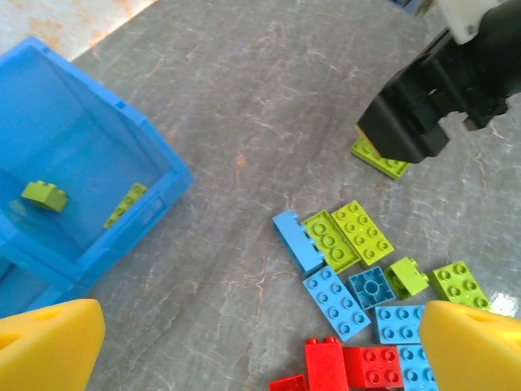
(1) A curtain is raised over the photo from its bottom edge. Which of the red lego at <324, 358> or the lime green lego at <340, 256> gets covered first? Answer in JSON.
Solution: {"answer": "the red lego"}
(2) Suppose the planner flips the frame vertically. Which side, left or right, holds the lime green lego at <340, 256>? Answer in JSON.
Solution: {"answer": "right"}
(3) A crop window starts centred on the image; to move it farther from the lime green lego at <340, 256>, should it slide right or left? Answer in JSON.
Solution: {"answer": "left"}
